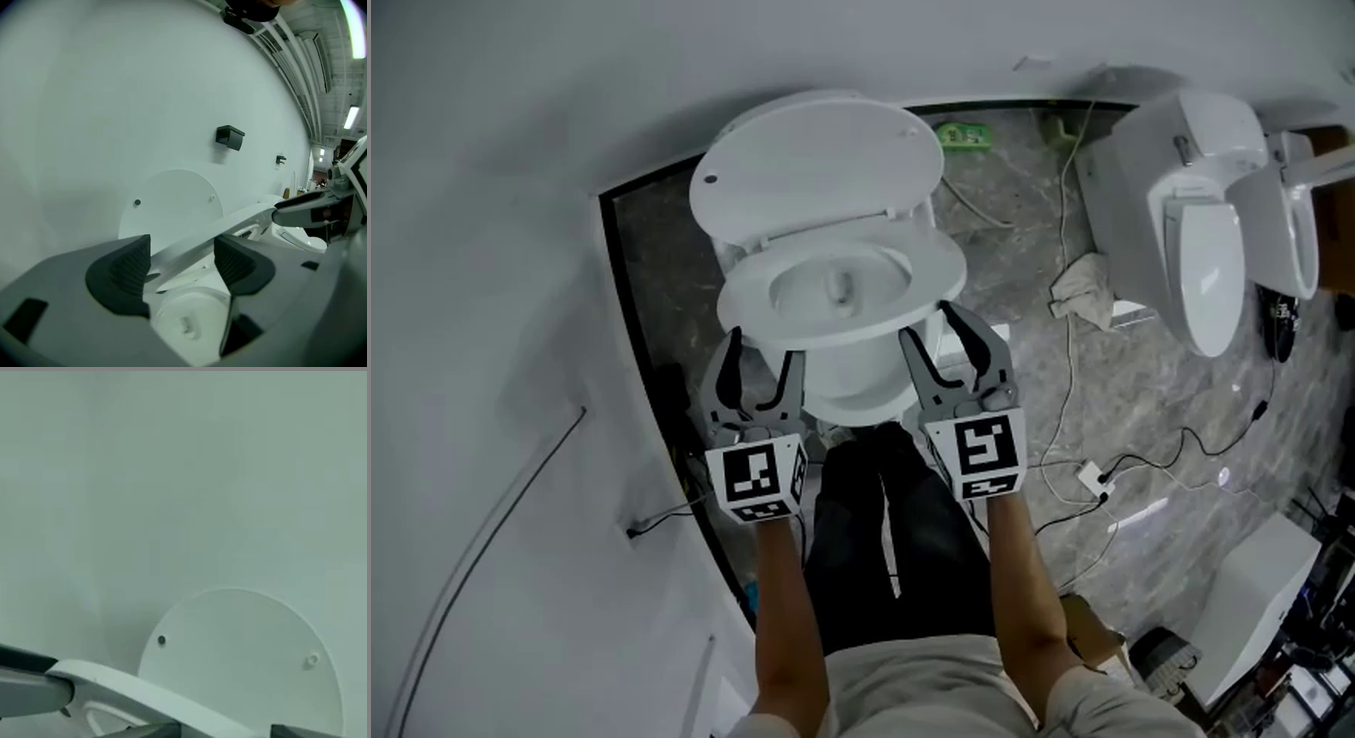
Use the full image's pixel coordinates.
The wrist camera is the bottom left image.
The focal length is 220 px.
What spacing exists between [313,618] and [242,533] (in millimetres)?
292

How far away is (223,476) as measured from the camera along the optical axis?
2.034ft

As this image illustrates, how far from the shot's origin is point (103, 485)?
0.879 meters

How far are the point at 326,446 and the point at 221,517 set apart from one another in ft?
1.069

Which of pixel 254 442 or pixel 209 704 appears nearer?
pixel 209 704

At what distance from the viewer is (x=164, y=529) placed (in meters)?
0.728

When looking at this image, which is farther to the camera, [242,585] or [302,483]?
[242,585]

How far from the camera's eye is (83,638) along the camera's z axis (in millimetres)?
832

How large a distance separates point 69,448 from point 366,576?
1.086 m

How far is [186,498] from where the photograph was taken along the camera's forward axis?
0.684m

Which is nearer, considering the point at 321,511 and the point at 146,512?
the point at 321,511

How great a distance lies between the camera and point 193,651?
1.097ft

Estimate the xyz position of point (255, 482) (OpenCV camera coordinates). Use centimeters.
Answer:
(18.1, -19.5, 57.2)

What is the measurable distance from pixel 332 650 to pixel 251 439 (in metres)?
0.603

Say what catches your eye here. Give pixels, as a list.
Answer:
- seat (130, 690)

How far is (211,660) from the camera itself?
0.316 metres

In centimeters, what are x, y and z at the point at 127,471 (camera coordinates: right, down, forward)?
(-19.9, -29.3, 81.0)

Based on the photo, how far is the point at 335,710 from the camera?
19.6 cm
